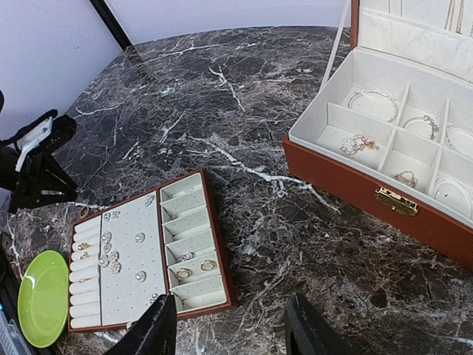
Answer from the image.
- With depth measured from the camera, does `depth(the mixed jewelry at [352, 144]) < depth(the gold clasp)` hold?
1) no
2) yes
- 1)
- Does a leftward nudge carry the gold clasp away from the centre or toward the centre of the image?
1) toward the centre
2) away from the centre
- 1)
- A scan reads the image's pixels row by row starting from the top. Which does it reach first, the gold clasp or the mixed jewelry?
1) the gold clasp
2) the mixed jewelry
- 2)
